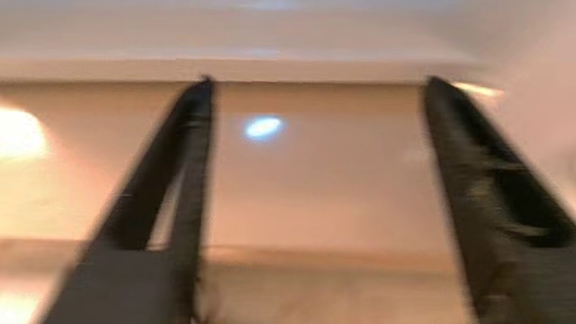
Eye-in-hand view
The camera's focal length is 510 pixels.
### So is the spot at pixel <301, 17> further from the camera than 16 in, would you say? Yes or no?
no

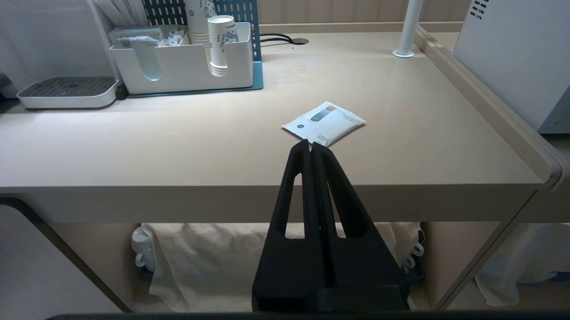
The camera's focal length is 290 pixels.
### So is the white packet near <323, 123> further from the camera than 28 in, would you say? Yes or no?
no

